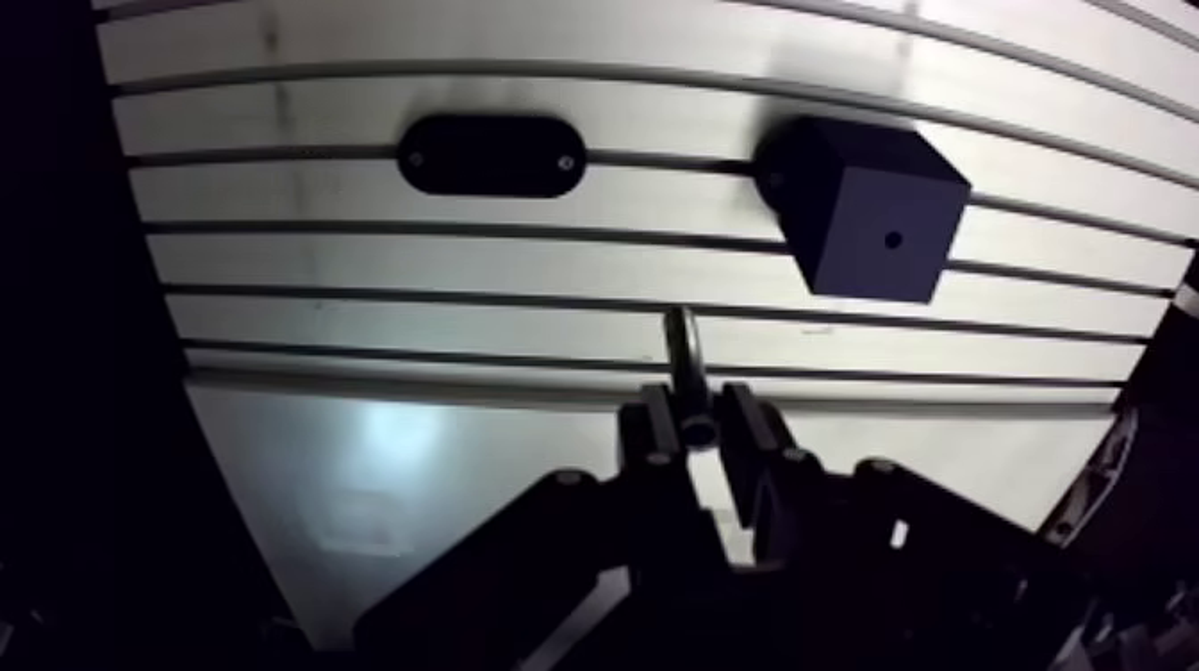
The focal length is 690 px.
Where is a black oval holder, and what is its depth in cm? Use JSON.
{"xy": [489, 157], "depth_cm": 35.0}
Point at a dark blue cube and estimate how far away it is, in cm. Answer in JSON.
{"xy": [873, 211], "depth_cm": 30.8}
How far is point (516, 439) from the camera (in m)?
0.494
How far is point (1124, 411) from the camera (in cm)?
48.5
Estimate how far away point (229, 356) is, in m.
0.468
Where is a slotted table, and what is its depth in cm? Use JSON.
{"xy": [534, 268], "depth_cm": 41.7}
